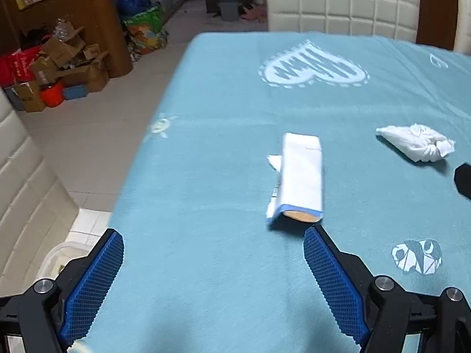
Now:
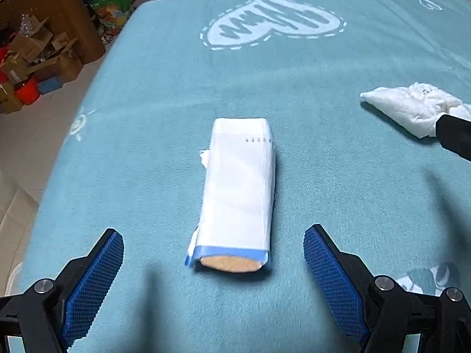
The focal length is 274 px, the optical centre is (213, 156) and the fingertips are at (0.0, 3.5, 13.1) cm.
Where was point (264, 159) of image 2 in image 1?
[318, 161]
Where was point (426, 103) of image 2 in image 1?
[421, 138]
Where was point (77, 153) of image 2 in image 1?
[164, 147]
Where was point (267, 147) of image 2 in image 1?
[320, 155]
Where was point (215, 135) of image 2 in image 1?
[286, 143]
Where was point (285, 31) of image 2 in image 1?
[324, 78]
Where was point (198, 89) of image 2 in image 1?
[261, 113]
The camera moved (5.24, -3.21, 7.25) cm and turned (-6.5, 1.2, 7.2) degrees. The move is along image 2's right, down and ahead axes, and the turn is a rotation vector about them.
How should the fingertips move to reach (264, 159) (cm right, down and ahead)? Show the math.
Same point in image 1: (318, 161)
Lens distortion: too large to triangulate
Estimated depth ≈ 13.8 cm
Right of the camera = (x - centre x) * depth / focal length = (264 - 213) * 13.8 / 274 = 2.6 cm
Down from the camera = (y - centre y) * depth / focal length = (159 - 156) * 13.8 / 274 = 0.2 cm
Offset = (right, down, depth) - fingertips = (2.6, 0.2, 13.8) - (0.0, 3.5, 13.1) = (2.6, -3.3, 0.7) cm
If I closed now, would that point be between the fingertips? no
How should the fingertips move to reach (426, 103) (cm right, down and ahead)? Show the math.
Same point in image 1: (421, 138)
Lens distortion: too large to triangulate
Estimated depth ≈ 14.0 cm
Right of the camera ≈ 14.3 cm
Down from the camera ≈ -3.6 cm
Offset = (right, down, depth) - fingertips = (14.3, -3.6, 14.0) - (0.0, 3.5, 13.1) = (14.3, -7.1, 0.9) cm
If I closed now, would that point be between the fingertips? no
